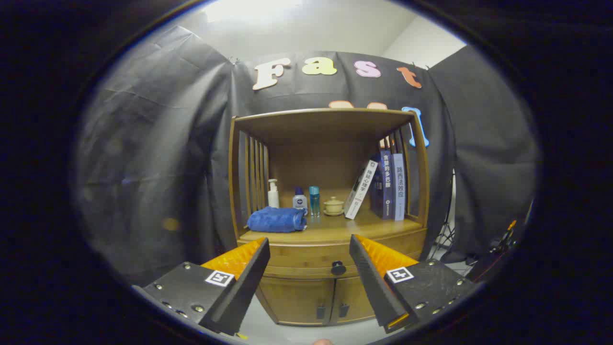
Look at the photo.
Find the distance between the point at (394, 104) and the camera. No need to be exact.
0.78 m
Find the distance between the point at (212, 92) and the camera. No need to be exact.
0.68 m
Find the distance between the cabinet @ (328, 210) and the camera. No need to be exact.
0.62 m
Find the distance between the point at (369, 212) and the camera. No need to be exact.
0.63 m
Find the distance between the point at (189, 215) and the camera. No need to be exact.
0.56 m
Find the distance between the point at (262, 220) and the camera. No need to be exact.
0.43 m
